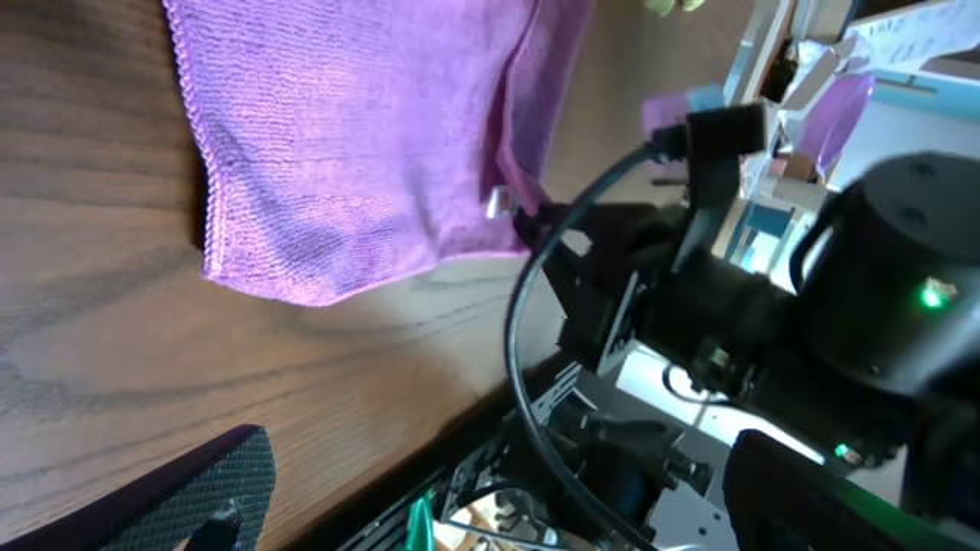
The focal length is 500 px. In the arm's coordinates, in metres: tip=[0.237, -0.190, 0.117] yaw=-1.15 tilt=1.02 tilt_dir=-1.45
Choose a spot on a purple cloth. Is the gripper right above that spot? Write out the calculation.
Purple cloth: at (372, 106)
Going straight down, the gripper lands at: (127, 230)
Error right in the picture ≈ 0.101 m
Error up in the picture ≈ 0.005 m
Picture right, in the arm's axes = (cos(yaw), sin(yaw)) = (cos(-1.15), sin(-1.15)) = (0.408, -0.913)
Picture up, in the arm's axes = (-sin(yaw), cos(yaw)) = (0.913, 0.408)
Move = error right * picture right + error up * picture up = 0.101 * (0.408, -0.913) + 0.005 * (0.913, 0.408) = (0.046, -0.090) m
Target = tip + move = (0.237, -0.190) + (0.046, -0.090) = (0.283, -0.280) m
Distance to move = sqrt(0.046^2 + (-0.090)^2) = 0.101 m
Lined up (within 0.02 m)? 0.101 >= 0.02, so no
